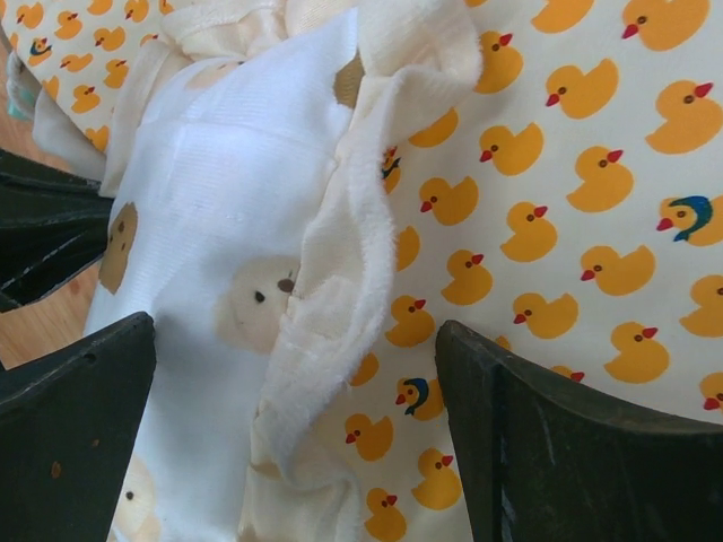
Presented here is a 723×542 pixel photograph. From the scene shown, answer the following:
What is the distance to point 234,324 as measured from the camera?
0.140 metres

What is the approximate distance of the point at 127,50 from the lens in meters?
0.235

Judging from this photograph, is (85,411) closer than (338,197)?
Yes

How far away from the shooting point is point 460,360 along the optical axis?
12.2cm

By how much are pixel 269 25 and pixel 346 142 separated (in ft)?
0.289

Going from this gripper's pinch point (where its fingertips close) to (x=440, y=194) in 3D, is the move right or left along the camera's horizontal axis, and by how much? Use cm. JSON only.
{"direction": "right", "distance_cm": 4.4}

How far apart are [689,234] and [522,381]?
0.227 ft

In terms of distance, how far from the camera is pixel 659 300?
13.3 centimetres

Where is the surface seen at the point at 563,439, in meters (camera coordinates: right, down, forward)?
(0.029, 0.024, 0.073)

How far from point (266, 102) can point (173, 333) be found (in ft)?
0.248

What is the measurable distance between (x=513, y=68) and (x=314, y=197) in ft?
0.223

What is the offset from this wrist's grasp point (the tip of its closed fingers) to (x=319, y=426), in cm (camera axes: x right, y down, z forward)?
(0.7, 3.3, 0.9)

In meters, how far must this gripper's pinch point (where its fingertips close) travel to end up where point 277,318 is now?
0.010

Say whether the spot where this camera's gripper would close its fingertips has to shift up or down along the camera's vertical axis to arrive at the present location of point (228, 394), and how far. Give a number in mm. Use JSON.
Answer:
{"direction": "down", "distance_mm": 20}

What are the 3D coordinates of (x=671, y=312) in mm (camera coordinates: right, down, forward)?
(80, 11, 133)

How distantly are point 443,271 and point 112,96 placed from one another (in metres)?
0.193

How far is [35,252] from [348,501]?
0.170 meters

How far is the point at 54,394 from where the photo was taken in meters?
0.086

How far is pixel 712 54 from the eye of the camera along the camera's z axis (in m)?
0.122

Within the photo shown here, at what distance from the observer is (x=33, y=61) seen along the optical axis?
0.785 feet

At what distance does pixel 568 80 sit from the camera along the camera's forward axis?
0.443 feet

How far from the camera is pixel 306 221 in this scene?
0.445ft

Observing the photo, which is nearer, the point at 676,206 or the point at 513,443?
the point at 513,443

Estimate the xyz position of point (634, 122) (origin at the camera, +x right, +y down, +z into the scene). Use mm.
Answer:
(68, -38, 129)

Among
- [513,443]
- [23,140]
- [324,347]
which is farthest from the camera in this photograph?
[23,140]

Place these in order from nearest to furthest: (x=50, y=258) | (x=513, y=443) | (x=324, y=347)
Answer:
(x=513, y=443) < (x=324, y=347) < (x=50, y=258)
